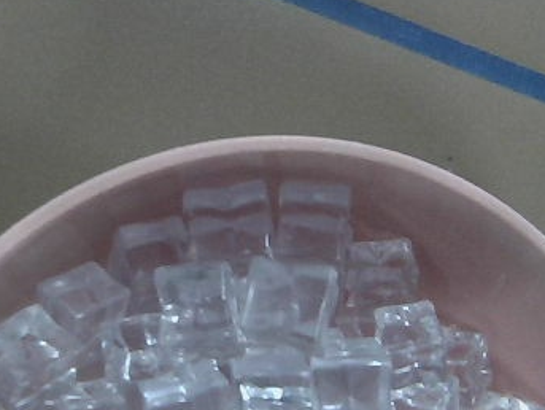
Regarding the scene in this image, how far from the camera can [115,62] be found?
0.850ft

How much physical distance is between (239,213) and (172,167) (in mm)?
45

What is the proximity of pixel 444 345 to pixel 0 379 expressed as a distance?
13.2cm

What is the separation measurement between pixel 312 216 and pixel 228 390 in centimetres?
5.5

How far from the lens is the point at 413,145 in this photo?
0.933 ft

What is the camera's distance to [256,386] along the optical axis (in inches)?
8.36

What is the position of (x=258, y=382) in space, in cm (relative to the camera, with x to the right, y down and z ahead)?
(-0.4, 5.1, 21.2)

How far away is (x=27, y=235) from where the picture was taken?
0.16 m

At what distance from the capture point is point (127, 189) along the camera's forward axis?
0.18 meters

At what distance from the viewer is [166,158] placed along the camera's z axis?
0.553 feet

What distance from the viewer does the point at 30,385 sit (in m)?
0.21

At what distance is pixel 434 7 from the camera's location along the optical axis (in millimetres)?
283

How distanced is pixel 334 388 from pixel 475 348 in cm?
5.1

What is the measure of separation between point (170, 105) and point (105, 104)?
24 mm

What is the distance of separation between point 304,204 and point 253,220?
1.5cm

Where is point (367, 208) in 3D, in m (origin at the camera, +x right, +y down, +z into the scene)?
(0.028, 0.001, 0.220)

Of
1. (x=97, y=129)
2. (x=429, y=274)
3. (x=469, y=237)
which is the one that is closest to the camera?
(x=469, y=237)

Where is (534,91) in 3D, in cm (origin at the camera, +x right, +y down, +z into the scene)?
(10.0, -4.4, 29.3)

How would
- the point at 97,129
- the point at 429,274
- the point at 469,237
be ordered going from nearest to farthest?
the point at 469,237, the point at 429,274, the point at 97,129

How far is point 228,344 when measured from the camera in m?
0.21

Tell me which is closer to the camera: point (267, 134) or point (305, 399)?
point (305, 399)

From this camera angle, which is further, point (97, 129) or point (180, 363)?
point (97, 129)

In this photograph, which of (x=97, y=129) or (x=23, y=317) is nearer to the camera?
(x=23, y=317)
